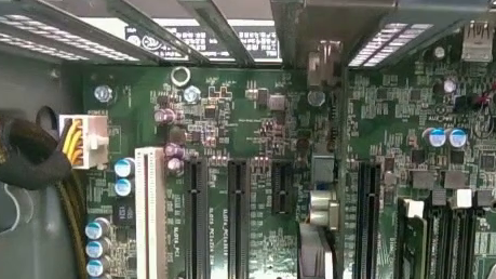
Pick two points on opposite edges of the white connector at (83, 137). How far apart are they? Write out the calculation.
Real size ≈ 2.2 cm
Endpoints: (83, 115), (83, 168)
Apparent size = 168 − 115 = 53 px
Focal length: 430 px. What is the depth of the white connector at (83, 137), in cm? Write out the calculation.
Depth = focal length × real size / apparent size = 430 × 2.2 / 53 = 17.8 cm
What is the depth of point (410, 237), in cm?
19.7
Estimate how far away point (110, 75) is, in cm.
19.8
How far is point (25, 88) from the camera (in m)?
0.17
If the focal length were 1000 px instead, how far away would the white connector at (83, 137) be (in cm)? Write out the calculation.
Depth = focal length × real size / apparent size = 1000 × 2.2 / 53 = 41.5 cm
